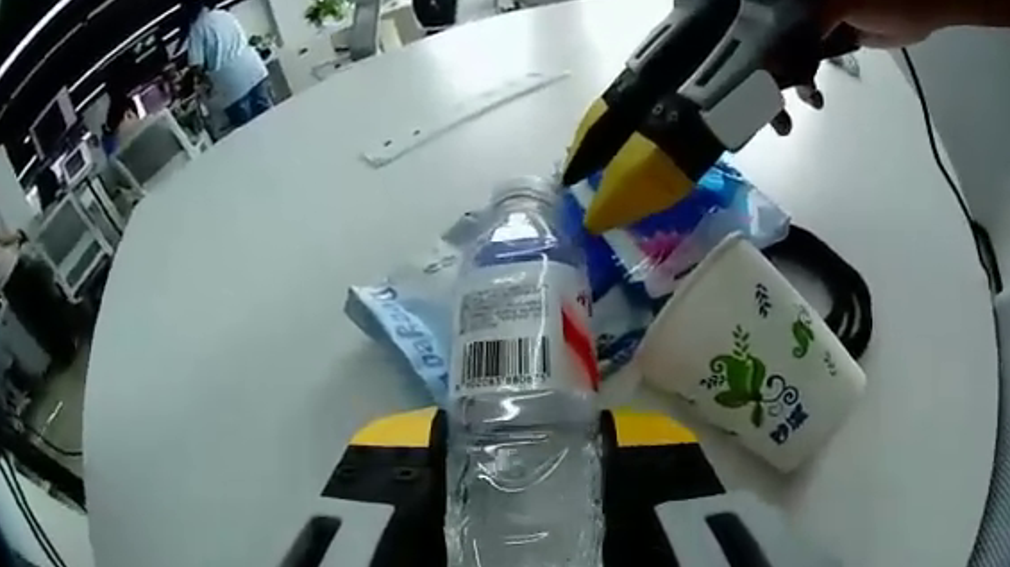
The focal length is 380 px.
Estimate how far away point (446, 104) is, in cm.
44.6
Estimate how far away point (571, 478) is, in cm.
8.2
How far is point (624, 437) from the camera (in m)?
0.09
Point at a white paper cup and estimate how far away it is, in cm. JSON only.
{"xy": [737, 344], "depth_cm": 10.9}
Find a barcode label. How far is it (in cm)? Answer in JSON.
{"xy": [492, 362], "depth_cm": 10.2}
